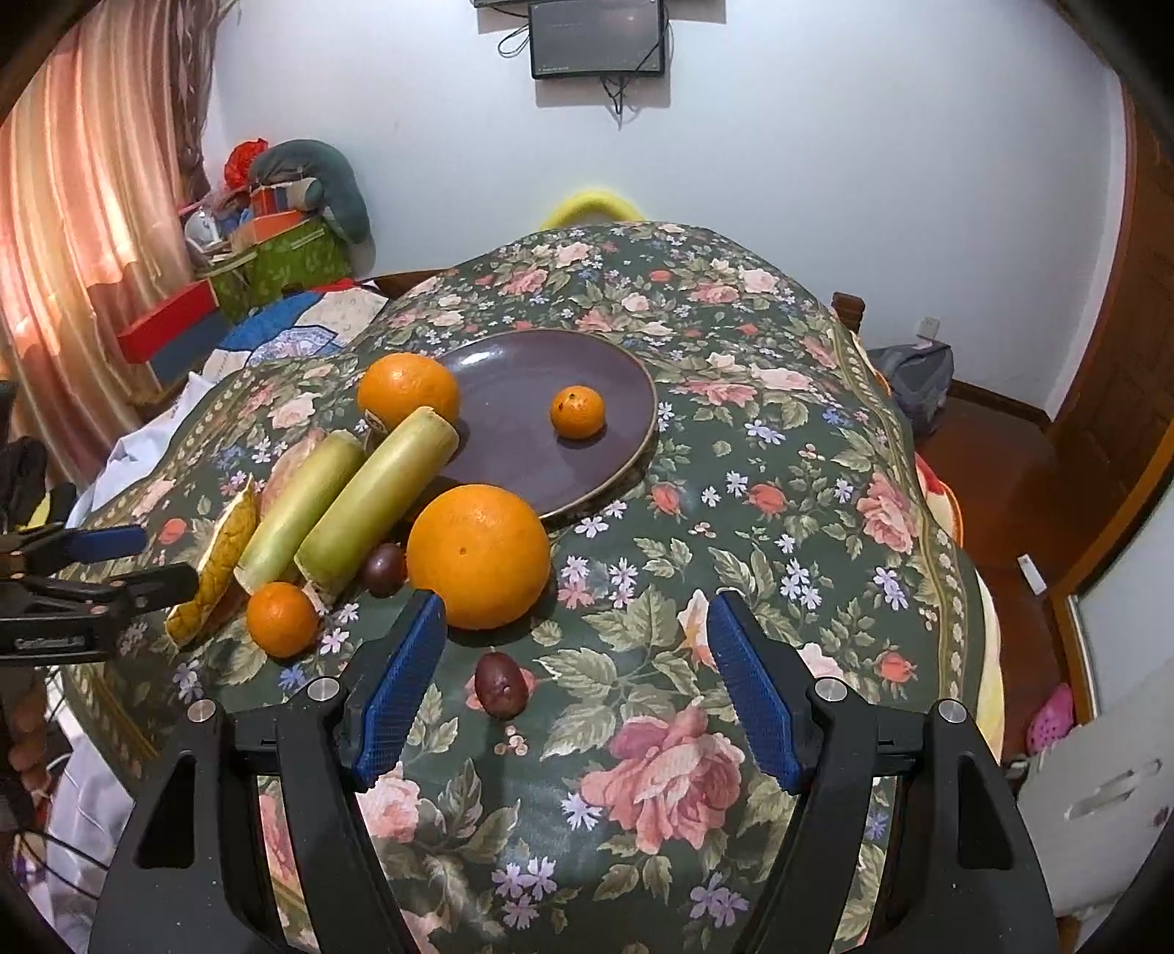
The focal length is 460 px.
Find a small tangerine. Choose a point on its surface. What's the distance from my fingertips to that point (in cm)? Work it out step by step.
Where the fingertips would meet: at (577, 612), depth ≈ 12.9 cm
Small tangerine: at (578, 412), depth ≈ 26.2 cm
Forward = object depth - fingertip depth = 26.2 - 12.9 = 13.3 cm
Right of the fingertips ≈ 0.2 cm
Down from the fingertips ≈ -8.0 cm
Straight-line distance = √(forward² + right² + down²) = √(13.3² + 0.2² + (-8.0)²) = 15.5 cm
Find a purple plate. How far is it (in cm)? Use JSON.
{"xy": [514, 441], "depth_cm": 28.7}
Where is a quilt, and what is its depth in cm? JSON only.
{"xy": [271, 324], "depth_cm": 85.0}
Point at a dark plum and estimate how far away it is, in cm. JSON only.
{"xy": [501, 683], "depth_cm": 16.0}
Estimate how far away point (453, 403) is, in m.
0.268
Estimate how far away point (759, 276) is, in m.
0.538
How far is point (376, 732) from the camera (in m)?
0.063
